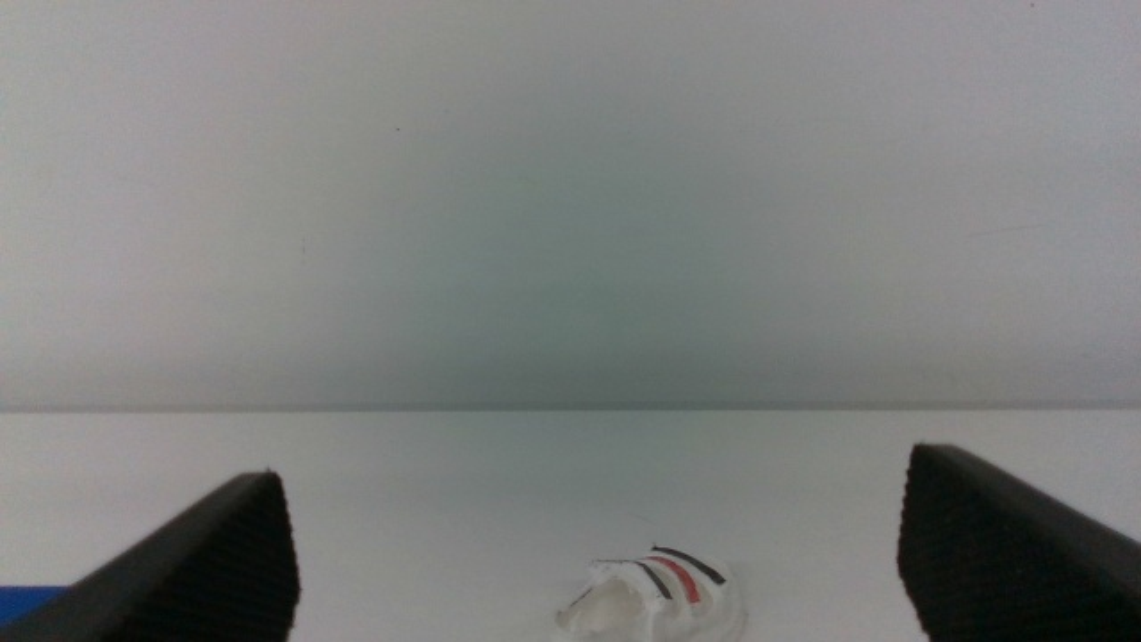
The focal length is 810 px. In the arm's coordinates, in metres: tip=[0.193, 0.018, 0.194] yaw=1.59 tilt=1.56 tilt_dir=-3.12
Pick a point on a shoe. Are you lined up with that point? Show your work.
Shoe: pixel (651, 589)
Going straight down, the gripper lands: below the image
Offset right in the image ~ 0.039 m
Offset up in the image ~ 0.206 m
Image right, in the arm's axes = (cos(yaw), sin(yaw)) = (cos(1.59), sin(1.59)) = (-0.019, 1.000)
Image up, in the arm's axes = (-sin(yaw), cos(yaw)) = (-1.000, -0.019)
Move = offset right * image right + offset up * image up = 0.039 * (-0.019, 1.000) + 0.206 * (-1.000, -0.019) = (-0.207, 0.035) m
Target = tip + move = (0.193, 0.018) + (-0.207, 0.035) = (-0.014, 0.053) m
Length of the move = sqrt((-0.207)**2 + 0.035**2) = 0.210 m
Lined up (within 0.02 m)? 0.210 >= 0.02, so no
